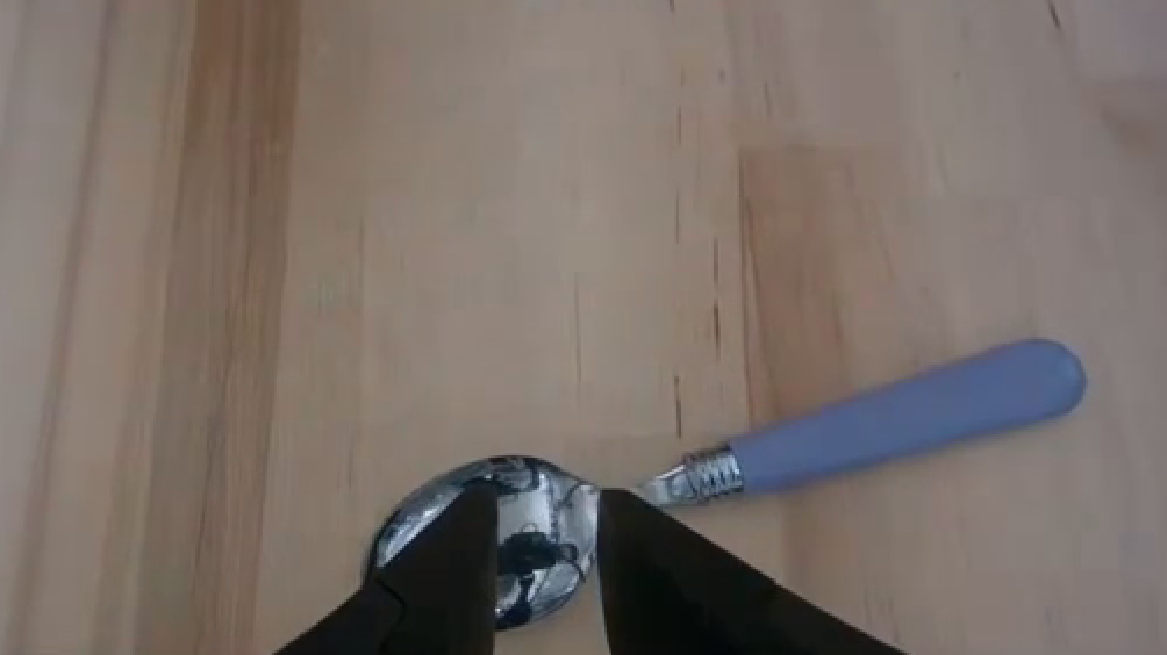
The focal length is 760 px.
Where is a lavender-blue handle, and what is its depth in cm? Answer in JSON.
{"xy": [882, 412], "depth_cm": 16.6}
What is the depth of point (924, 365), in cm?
17.5
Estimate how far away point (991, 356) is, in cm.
17.1
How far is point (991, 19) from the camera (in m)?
0.197
